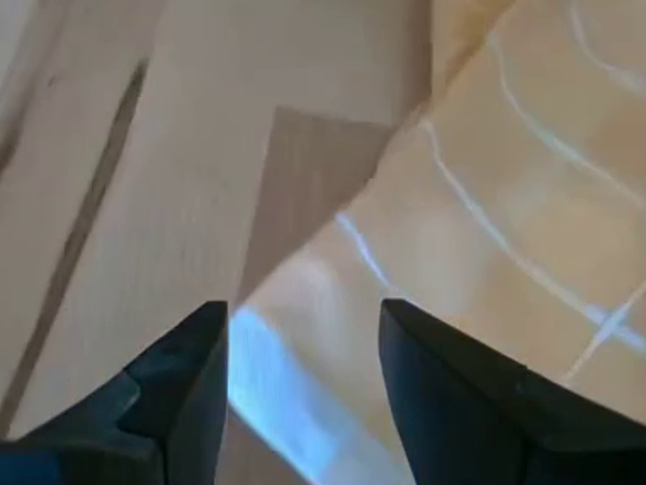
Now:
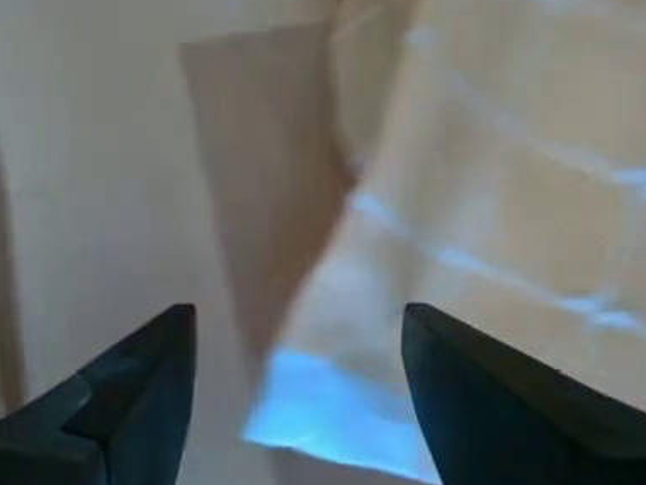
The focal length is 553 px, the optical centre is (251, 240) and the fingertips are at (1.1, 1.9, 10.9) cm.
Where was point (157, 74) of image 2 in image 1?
[252, 123]
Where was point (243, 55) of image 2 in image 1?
[320, 136]
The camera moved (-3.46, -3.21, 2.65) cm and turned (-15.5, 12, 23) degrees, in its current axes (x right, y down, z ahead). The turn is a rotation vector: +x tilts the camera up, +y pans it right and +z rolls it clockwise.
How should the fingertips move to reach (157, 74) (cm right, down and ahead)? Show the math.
In image 1: (252, 123)
Lens distortion: small
Without the rotation = (252, 123) rotated by (15.5, -12, -23) degrees = (46, -15)
Parallax in x = 46 - 157 = -111 px
Pixels from centre = 46 - 251 = -205 px
Depth = (focal length * move right - pixels from centre * move ahead) / parallax = (553 * (-3.46) - (-205) * 2.65) / (-111) = (-1913.38 - (-543.25)) / (-111) = -1370.13 / (-111) = 12.3 cm
Right of the camera = (x - centre x) * depth / focal length = (157 - 251) * 12.3 / 553 = -2.1 cm
Down from the camera = (y - centre y) * depth / focal length = (74 - 240) * 12.3 / 553 = -3.7 cm
Offset = (right, down, depth) - fingertips = (-2.1, -3.7, 12.3) - (1.1, 1.9, 10.9) = (-3.2, -5.6, 1.4) cm
If I closed now, would that point be between the fingertips? no
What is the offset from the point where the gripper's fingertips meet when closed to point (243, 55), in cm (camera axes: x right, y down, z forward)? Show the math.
In image 1: (320, 136)
Lens distortion: small
Without the rotation = (320, 136) rotated by (15.5, -12, -23) degrees = (124, -26)
Parallax in x = 124 - 243 = -119 px
Pixels from centre = 124 - 251 = -127 px
Depth = (focal length * move right - pixels from centre * move ahead) / parallax = (553 * (-3.46) - (-127) * 2.65) / (-119) = (-1913.38 - (-336.55)) / (-119) = -1576.83 / (-119) = 13.3 cm
Right of the camera = (x - centre x) * depth / focal length = (243 - 251) * 13.3 / 553 = -0.2 cm
Down from the camera = (y - centre y) * depth / focal length = (55 - 240) * 13.3 / 553 = -4.4 cm
Offset = (right, down, depth) - fingertips = (-0.2, -4.4, 13.3) - (1.1, 1.9, 10.9) = (-1.3, -6.3, 2.4) cm
If I closed now, would that point be between the fingertips? no
